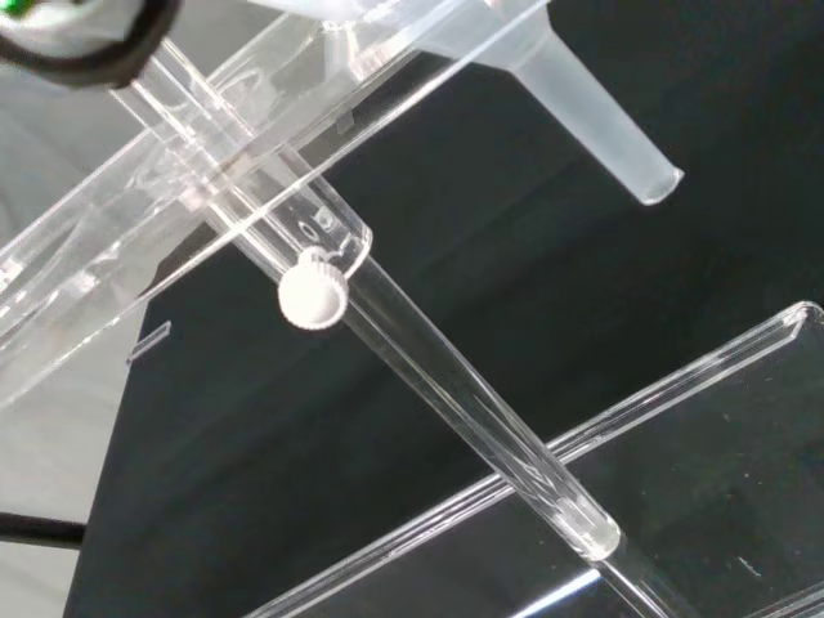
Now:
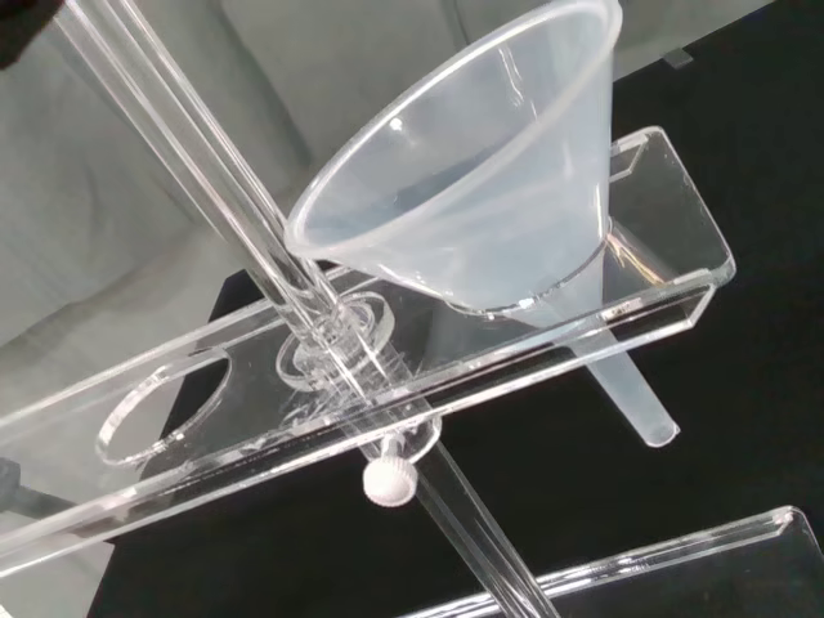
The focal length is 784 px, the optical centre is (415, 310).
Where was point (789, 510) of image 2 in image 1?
[802, 306]
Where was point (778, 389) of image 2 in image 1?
[763, 198]
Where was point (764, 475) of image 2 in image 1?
[765, 285]
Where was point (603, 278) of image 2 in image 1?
out of view
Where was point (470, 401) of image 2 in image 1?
[378, 128]
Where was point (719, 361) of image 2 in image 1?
[693, 189]
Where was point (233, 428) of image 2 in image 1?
[90, 253]
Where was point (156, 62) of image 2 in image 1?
out of view
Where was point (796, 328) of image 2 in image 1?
[770, 135]
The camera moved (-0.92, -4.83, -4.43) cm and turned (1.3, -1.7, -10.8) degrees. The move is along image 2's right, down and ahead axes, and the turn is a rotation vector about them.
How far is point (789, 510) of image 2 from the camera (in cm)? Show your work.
Match in image 1: (802, 306)
Lens distortion: small
Without the rotation = (802, 306) rotated by (-1.3, 1.7, 10.8) degrees = (824, 400)
Parallax in y = 400 - 510 = -110 px
Pixels from centre = 400 - 310 = 90 px
Depth = (focal length × move down - pixels from centre × move ahead) / parallax = (784 × (-4.83) - 90 × (-4.43)) / (-110) = (-3786.72 - (-398.7)) / (-110) = -3388.02 / (-110) = 30.8 cm
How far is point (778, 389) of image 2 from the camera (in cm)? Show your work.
Match in image 1: (763, 198)
Lens distortion: small
Without the rotation = (763, 198) rotated by (-1.3, 1.7, 10.8) degrees = (804, 285)
Parallax in y = 285 - 389 = -104 px
Pixels from centre = 285 - 310 = -25 px
Depth = (focal length × move down - pixels from centre × move ahead) / parallax = (784 × (-4.83) - (-25) × (-4.43)) / (-104) = (-3786.72 - 110.75) / (-104) = -3897.47 / (-104) = 37.5 cm
